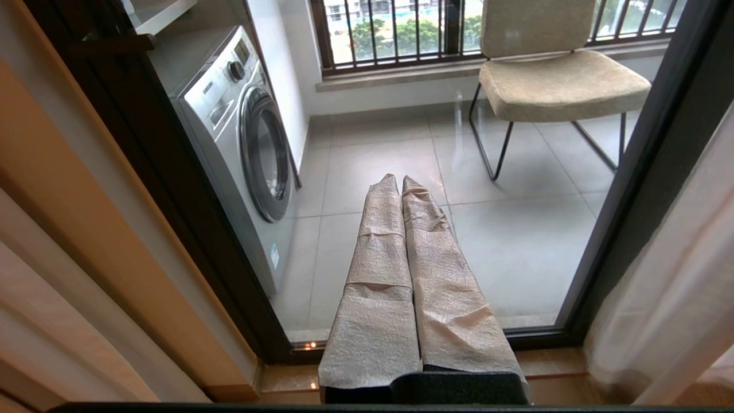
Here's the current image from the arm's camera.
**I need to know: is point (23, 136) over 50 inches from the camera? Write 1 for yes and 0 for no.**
0

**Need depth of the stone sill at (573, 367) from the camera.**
Around 40.3 inches.

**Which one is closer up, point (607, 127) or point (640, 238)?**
Point (640, 238) is closer.

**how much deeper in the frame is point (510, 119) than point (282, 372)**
8.5 inches.

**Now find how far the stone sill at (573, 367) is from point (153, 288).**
42.4 inches or so.

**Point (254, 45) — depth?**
Around 49.1 inches.

